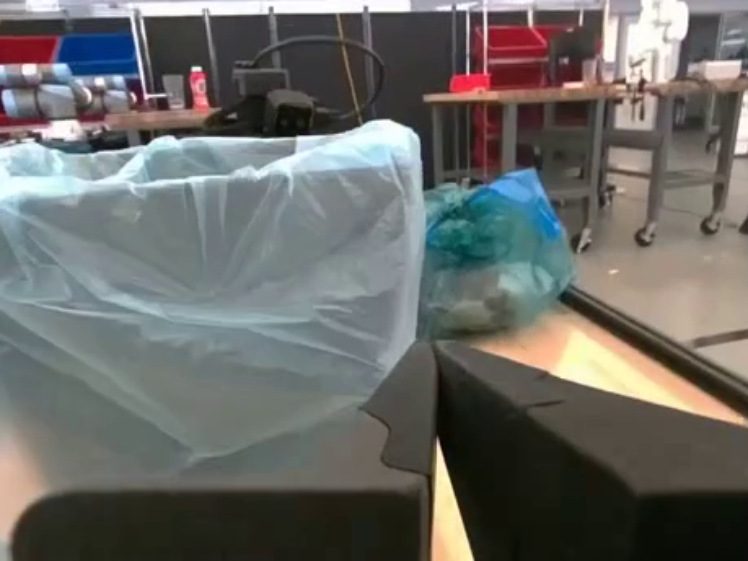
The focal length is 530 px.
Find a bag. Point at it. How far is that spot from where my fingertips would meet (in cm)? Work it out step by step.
Where the fingertips would meet: at (431, 360), depth: about 10.9 cm
Bag: at (499, 258), depth: about 57.9 cm
Ahead = object depth - fingertip depth = 57.9 - 10.9 = 47.0 cm
Right of the fingertips: about 12.0 cm
Down from the fingertips: about -3.2 cm
Straight-line distance = sqrt(ahead^2 + right^2 + down^2) = sqrt(47.0^2 + 12.0^2 + (-3.2)^2) = 48.6 cm
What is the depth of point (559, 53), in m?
3.653
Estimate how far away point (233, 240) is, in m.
0.192
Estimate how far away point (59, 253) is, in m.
0.178
